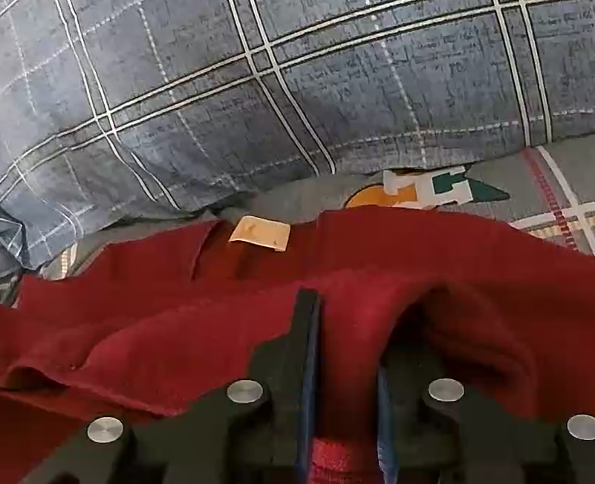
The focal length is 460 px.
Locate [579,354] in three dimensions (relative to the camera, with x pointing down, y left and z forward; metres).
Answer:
(0.042, -0.095, 0.133)

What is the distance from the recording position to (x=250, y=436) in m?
0.075

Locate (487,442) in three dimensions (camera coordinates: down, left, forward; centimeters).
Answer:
(3.4, -3.0, 6.5)

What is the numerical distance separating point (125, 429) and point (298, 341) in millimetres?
40

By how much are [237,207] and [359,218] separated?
13.0cm

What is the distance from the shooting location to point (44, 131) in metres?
0.366

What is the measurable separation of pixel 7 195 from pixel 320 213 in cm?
38.6

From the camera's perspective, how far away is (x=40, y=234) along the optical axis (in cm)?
47.8

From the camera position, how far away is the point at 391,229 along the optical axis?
239mm

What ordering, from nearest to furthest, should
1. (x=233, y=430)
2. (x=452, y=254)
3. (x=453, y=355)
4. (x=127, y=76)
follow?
(x=233, y=430)
(x=453, y=355)
(x=452, y=254)
(x=127, y=76)

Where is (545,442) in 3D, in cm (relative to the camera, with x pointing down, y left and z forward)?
(3.7, -4.2, 6.6)

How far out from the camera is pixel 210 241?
1.049 feet

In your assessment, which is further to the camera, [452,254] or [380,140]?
[380,140]

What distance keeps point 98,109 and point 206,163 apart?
0.104 m

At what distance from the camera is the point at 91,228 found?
43.1 cm

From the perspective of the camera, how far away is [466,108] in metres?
0.251

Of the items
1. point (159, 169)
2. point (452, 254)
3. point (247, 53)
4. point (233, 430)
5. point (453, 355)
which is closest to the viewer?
point (233, 430)

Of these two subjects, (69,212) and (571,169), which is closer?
(571,169)

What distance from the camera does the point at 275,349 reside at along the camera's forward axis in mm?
95

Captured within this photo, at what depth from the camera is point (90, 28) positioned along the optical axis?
30.2 centimetres

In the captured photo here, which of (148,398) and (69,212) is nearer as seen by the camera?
(148,398)

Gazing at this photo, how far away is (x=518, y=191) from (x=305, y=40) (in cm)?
15.4

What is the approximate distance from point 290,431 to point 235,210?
0.291m
